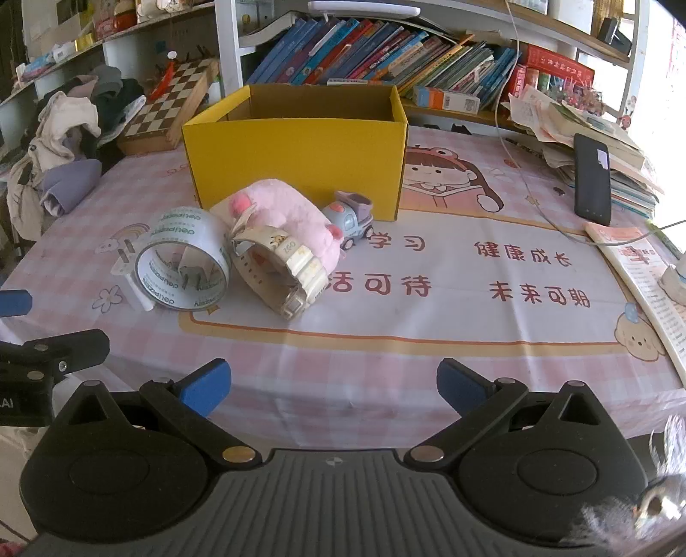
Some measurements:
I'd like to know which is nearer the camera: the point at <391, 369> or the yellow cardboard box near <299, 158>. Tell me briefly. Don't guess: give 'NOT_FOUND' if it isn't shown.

The point at <391, 369> is nearer the lens.

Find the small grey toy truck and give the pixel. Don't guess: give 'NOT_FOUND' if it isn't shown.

<353, 217>

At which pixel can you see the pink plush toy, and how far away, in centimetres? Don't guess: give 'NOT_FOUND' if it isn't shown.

<279, 209>, 25.7 centimetres

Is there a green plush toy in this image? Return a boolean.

False

